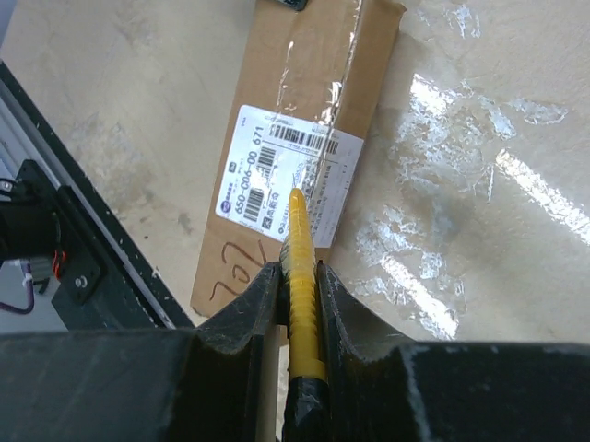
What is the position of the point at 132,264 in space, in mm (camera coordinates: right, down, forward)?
(-191, 43, 405)

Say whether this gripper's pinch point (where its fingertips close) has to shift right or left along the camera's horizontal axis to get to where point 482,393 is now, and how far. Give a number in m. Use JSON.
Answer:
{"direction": "right", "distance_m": 0.017}

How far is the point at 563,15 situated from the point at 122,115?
1.293 feet

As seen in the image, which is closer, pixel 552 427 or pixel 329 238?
pixel 552 427

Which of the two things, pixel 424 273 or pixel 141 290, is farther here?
pixel 141 290

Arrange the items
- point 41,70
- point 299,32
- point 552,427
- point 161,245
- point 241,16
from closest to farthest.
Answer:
point 552,427
point 299,32
point 241,16
point 161,245
point 41,70

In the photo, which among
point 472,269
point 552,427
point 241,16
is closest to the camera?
point 552,427

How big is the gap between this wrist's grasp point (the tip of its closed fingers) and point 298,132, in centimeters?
10.1

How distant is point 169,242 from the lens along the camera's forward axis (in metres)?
0.373

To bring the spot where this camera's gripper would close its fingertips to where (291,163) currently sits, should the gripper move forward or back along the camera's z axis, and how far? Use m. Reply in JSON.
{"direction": "forward", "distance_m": 0.071}

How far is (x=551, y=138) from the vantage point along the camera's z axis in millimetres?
219

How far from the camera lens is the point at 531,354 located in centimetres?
3.3

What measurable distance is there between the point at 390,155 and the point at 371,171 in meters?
0.018

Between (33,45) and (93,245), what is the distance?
0.273m

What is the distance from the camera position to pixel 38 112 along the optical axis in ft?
1.524

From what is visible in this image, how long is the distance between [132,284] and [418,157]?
33.1 centimetres

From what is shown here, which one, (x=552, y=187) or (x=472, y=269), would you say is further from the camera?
(x=472, y=269)

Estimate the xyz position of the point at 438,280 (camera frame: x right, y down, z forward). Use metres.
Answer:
(0.096, 0.038, 0.256)

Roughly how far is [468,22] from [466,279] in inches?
6.70

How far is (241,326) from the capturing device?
83 mm

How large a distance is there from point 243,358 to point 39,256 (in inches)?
18.78

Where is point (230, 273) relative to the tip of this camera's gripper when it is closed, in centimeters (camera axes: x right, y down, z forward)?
(-4.7, 1.5, 9.9)

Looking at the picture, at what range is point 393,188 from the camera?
265mm

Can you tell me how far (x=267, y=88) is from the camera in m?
0.224

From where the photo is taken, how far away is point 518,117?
0.741 feet

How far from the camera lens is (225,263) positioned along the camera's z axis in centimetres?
25.0

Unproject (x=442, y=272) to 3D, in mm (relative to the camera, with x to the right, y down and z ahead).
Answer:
(99, 32, 254)
